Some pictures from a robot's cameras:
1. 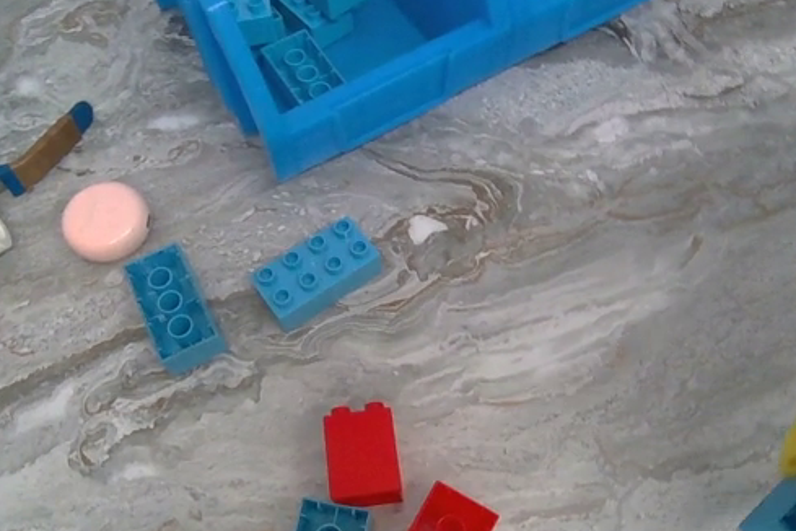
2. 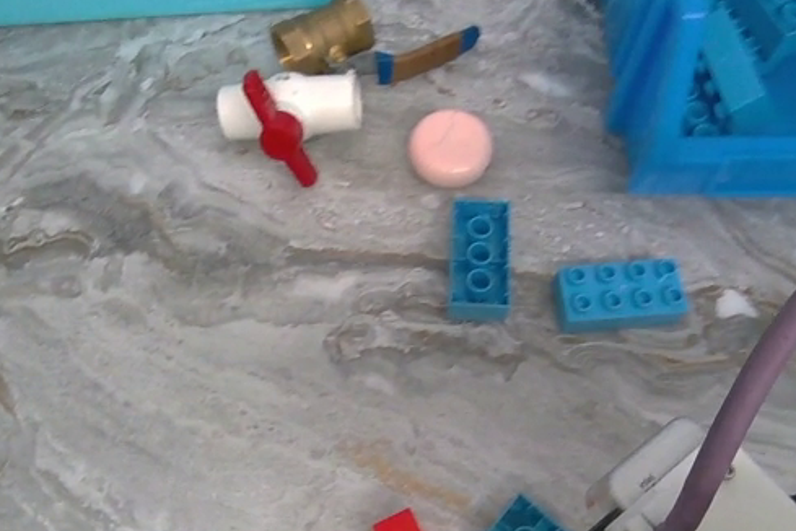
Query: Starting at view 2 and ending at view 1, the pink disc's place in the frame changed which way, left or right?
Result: left
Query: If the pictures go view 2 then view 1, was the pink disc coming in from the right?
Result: yes
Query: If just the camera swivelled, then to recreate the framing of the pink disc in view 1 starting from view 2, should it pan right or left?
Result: right
